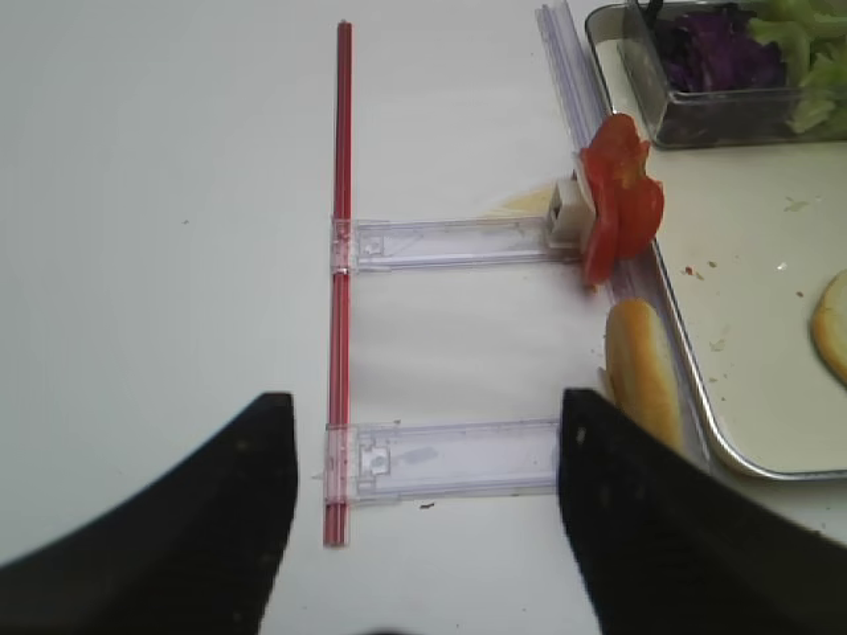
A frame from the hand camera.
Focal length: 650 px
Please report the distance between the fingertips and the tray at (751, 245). roughly 34.7 centimeters
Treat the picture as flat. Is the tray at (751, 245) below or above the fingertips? above
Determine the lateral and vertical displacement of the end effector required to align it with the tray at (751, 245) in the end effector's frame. 20.2 centimeters right / 5.2 centimeters down
